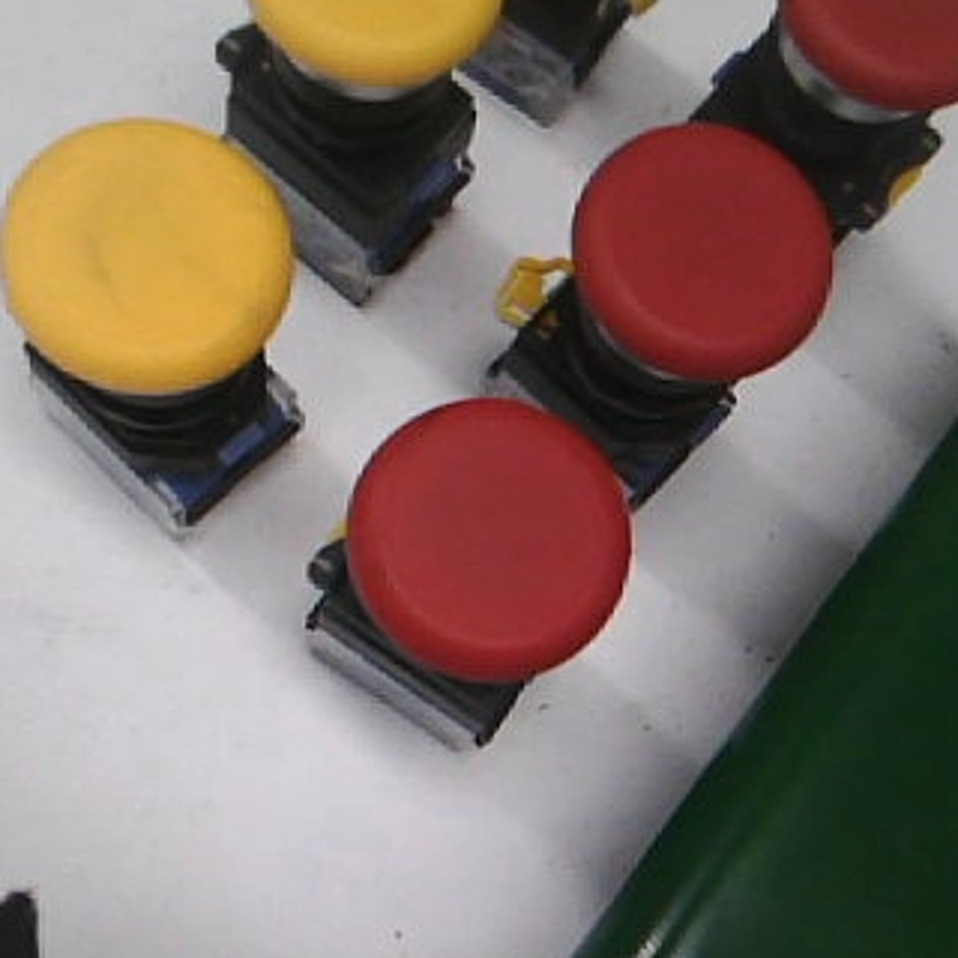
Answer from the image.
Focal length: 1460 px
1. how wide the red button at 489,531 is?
Just about 3.7 cm.
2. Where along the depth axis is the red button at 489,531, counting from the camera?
About 19.2 cm from the camera.
